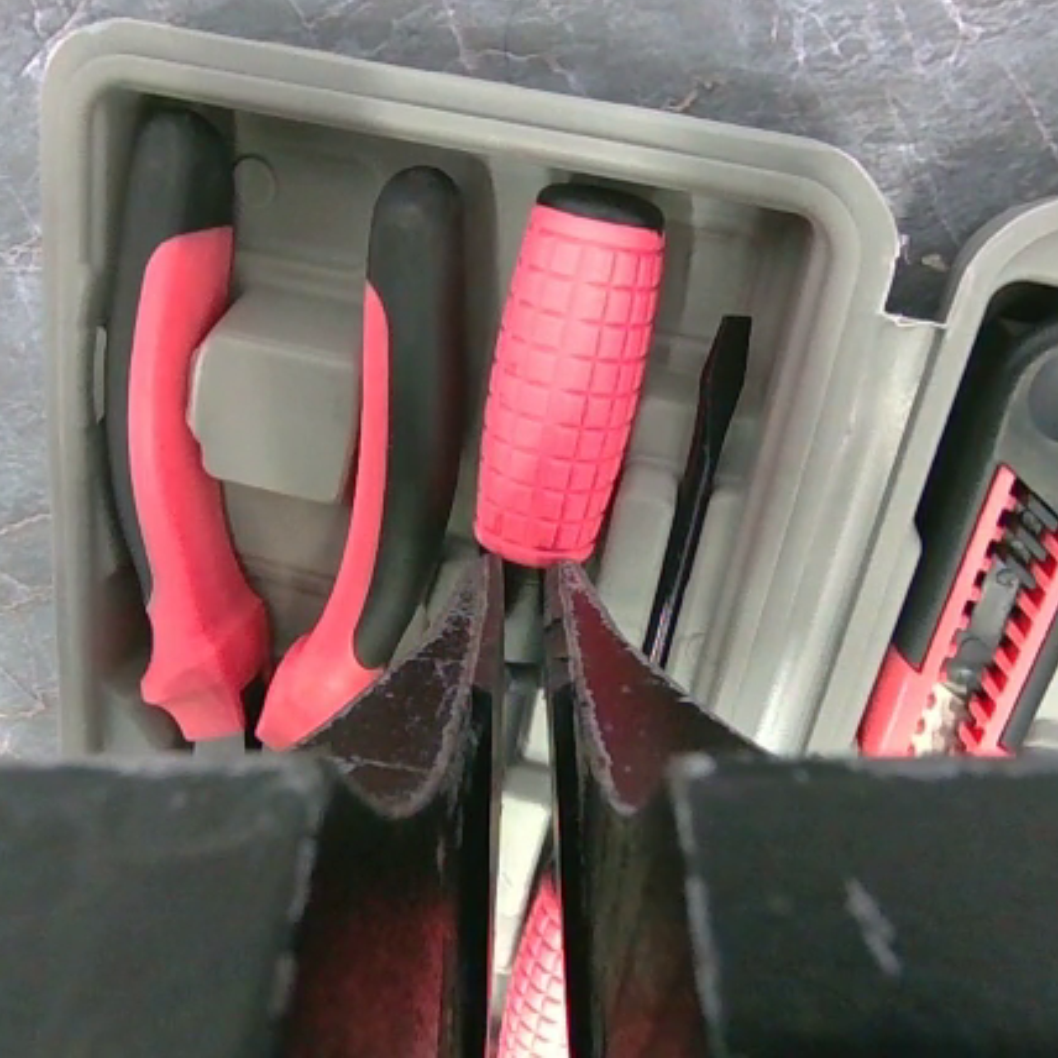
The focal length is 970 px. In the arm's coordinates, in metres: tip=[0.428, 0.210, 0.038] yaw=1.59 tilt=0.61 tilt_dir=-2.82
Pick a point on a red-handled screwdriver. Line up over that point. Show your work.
Red-handled screwdriver: pixel (567, 367)
Spot straight below the gripper: (552, 525)
Error right in the image ~ 0.007 m
Error up in the image ~ 0.034 m
Image right, in the arm's axes = (cos(yaw), sin(yaw)) = (cos(1.59), sin(1.59)) = (-0.019, 1.000)
Image up, in the arm's axes = (-sin(yaw), cos(yaw)) = (-1.000, -0.019)
Move = error right * image right + error up * image up = 0.007 * (-0.019, 1.000) + 0.034 * (-1.000, -0.019) = (-0.034, 0.006) m
Goal = tip + move = (0.428, 0.210) + (-0.034, 0.006) = (0.394, 0.216) m
Distance to move = sqrt((-0.034)**2 + 0.006**2) = 0.035 m
Lined up before moving (within 0.02 m)? 0.035 >= 0.02, so no
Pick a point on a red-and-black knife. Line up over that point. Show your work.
Red-and-black knife: pixel (999, 577)
Spot straight below the gripper: (552, 525)
Error right in the image ~ 0.069 m
Error up in the image ~ 0.005 m, after correcting for the viewing angle (in raw pixels, the point is below the landing spot)
Image right, in the arm's axes = (cos(yaw), sin(yaw)) = (cos(1.59), sin(1.59)) = (-0.019, 1.000)
Image up, in the arm's axes = (-sin(yaw), cos(yaw)) = (-1.000, -0.019)
Move = error right * image right + error up * image up = 0.069 * (-0.019, 1.000) + 0.005 * (-1.000, -0.019) = (-0.006, 0.069) m
Goal = tip + move = (0.428, 0.210) + (-0.006, 0.069) = (0.422, 0.279) m
Distance to move = sqrt((-0.006)**2 + 0.069**2) = 0.069 m
Lined up before moving (within 0.02 m)? 0.069 >= 0.02, so no
